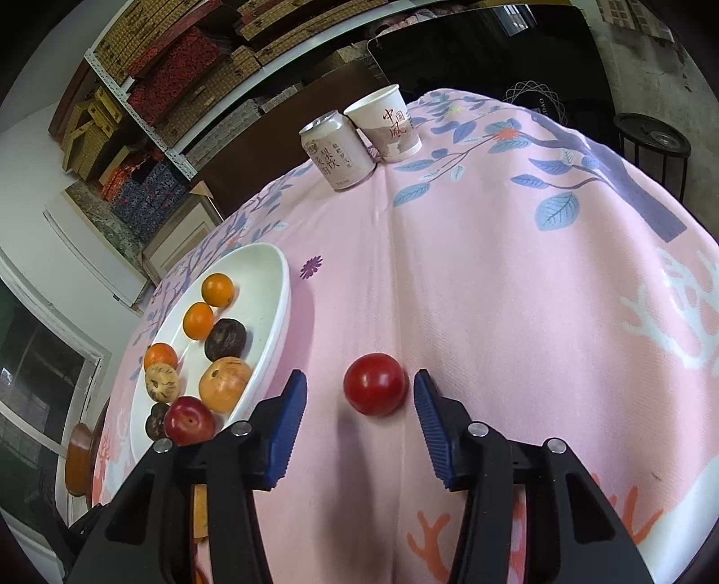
- With a depth crop keeping only points farther than some threshold, which of the paper cup or the tan fruit at pixel column 223, row 384 could be kept while the other is removed?
A) the paper cup
B) the tan fruit
- A
- In standard image pixel coordinates, would the check x(the red tomato at pixel column 375, row 382) < x(the tan fruit at pixel column 223, row 384) pass?
A) no
B) yes
- A
- If the tan fruit at pixel column 223, row 384 tows the red tomato at pixel column 375, row 382 behind it, which way is the pair heading in the image, left or right?
A) left
B) right
- A
- With y pointing up, when moving the mouse from the tan fruit at pixel column 223, row 384 to the paper cup, is the vertical offset negative or positive?
A) negative
B) positive
- B
- If you index the photo as a matrix with rows counted from the top, does the tan fruit at pixel column 223, row 384 sit in an earlier row than the paper cup?
A) yes
B) no
- B
